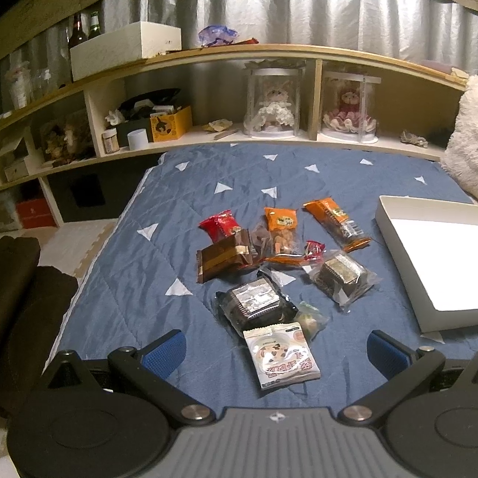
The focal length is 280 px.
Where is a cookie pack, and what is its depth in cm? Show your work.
Pixel: (282, 355)
Edges: (253, 364), (308, 345)
Size in the image = sqrt((308 - 253)^2 + (364 - 345)^2) = 58 px
True size ≈ 6.3 cm
Depth = focal length * true size / size in the image = 280 * 6.3 / 58 = 30.4 cm
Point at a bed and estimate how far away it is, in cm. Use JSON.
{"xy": [130, 287], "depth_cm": 35.0}
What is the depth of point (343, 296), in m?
0.36
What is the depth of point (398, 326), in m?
0.34
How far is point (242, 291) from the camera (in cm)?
33.3
